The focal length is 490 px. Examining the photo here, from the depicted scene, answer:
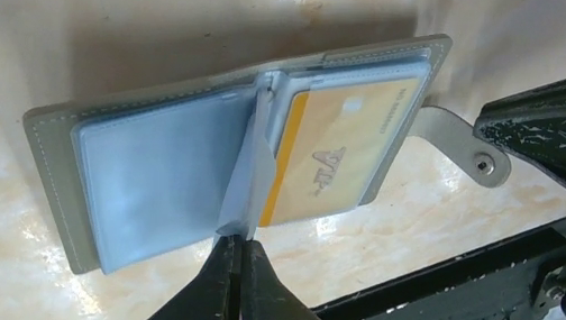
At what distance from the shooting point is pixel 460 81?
238 millimetres

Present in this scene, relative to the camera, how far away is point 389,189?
272mm

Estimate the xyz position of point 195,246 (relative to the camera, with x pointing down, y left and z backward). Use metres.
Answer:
(0.045, 0.046, -0.248)

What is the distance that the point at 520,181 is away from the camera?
0.312 m

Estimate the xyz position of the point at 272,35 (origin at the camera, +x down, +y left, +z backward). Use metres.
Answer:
(-0.047, 0.005, -0.188)

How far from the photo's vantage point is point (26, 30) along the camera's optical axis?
0.507 ft

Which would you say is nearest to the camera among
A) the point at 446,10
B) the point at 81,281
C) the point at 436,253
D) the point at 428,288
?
the point at 446,10

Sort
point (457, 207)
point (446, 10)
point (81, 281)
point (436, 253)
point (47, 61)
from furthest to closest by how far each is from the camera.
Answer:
point (436, 253) > point (457, 207) > point (81, 281) > point (446, 10) > point (47, 61)

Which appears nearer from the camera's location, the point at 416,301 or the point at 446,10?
the point at 446,10

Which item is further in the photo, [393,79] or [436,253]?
[436,253]

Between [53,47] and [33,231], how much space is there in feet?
0.294

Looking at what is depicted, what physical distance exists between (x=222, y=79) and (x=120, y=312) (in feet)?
0.536

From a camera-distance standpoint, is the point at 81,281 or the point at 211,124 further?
the point at 81,281

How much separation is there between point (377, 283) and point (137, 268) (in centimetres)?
16.8

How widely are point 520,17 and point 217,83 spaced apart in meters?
0.145

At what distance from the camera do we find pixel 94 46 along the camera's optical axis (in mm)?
166

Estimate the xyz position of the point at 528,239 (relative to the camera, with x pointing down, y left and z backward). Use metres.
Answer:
(0.061, -0.184, -0.380)

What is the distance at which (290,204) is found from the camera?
0.221m

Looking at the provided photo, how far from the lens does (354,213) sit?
0.903 ft

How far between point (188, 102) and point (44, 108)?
50 mm

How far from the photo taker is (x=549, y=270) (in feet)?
1.282

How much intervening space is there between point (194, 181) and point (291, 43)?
66 millimetres

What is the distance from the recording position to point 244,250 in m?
0.128
